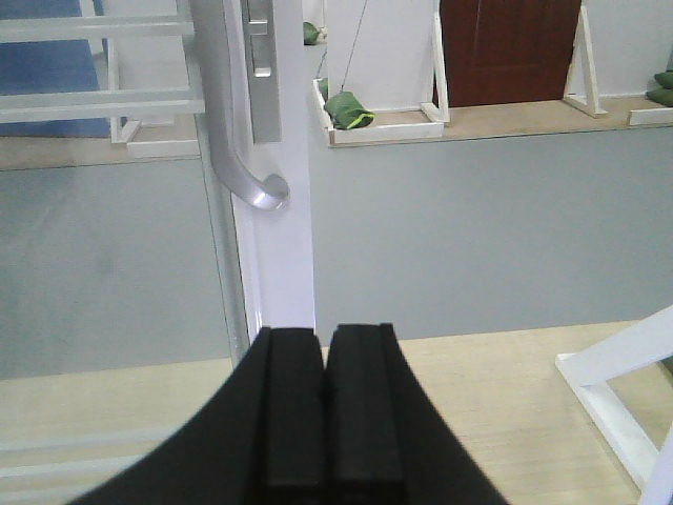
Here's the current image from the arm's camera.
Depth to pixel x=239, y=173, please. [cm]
45.4 centimeters
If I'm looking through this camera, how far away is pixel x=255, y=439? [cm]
7.8 centimeters
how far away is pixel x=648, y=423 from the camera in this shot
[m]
1.172 meters
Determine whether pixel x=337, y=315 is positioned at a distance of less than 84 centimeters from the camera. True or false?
false
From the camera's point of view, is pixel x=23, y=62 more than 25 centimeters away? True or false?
true
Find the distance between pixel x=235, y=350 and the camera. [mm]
622 millimeters
